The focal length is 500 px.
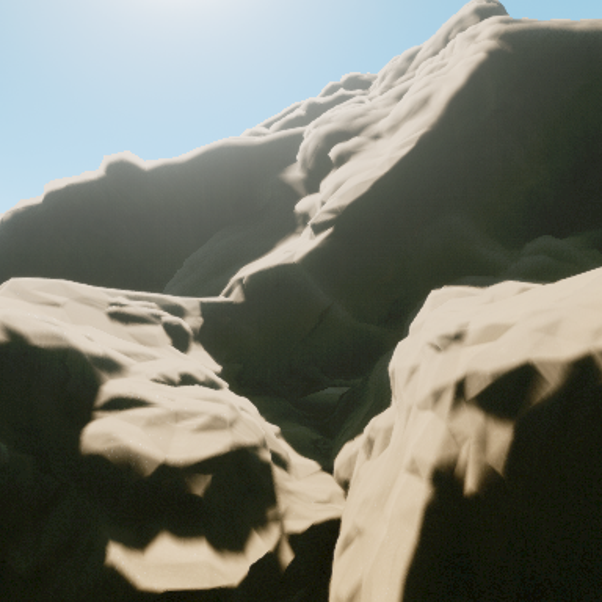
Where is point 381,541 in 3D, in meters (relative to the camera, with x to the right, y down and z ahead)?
(1.34, 3.84, 8.50)

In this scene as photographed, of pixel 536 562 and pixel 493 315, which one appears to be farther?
pixel 493 315

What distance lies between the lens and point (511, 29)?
2330 centimetres

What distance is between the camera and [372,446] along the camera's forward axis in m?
11.2

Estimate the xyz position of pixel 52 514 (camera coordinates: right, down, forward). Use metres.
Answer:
(-3.86, 3.29, 8.47)

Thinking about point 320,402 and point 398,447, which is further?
point 320,402

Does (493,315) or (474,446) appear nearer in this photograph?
(474,446)

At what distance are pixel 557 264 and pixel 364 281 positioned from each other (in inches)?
227

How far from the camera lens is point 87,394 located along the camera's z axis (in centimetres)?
935

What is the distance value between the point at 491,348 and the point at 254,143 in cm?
2615

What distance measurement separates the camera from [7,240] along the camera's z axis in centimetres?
3384

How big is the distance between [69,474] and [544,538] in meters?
7.11

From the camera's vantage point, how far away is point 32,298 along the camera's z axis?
12.2 meters

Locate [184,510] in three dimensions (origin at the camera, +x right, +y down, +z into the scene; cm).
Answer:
(-180, 322, 834)

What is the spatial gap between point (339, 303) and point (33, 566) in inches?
427

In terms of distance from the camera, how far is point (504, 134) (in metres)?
20.7

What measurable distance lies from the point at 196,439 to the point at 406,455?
12.3ft

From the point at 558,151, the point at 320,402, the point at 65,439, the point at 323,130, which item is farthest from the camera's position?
the point at 323,130

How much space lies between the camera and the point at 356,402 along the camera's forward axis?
636 inches

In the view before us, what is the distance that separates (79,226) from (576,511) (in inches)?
1307

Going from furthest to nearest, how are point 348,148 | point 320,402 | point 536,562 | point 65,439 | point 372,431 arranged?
point 348,148
point 320,402
point 372,431
point 65,439
point 536,562

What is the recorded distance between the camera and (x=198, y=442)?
929cm

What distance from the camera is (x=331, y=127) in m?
26.9
